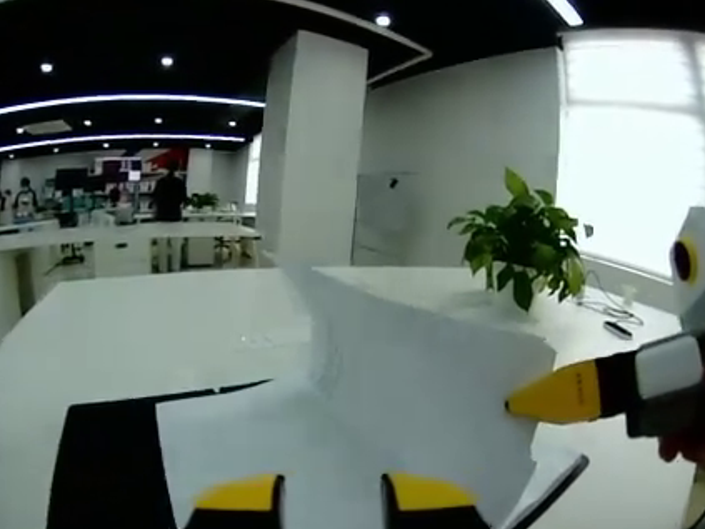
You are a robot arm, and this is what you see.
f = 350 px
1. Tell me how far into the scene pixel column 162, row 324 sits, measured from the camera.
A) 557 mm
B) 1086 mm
A)
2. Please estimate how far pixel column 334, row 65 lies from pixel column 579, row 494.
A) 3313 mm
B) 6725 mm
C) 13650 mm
A)
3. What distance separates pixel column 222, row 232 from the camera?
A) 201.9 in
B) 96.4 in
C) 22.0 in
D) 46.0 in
B)
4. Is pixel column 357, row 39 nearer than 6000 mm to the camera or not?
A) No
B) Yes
B)
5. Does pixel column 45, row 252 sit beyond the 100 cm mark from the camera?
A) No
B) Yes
B)
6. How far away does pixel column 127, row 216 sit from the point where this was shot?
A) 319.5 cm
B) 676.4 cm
A)
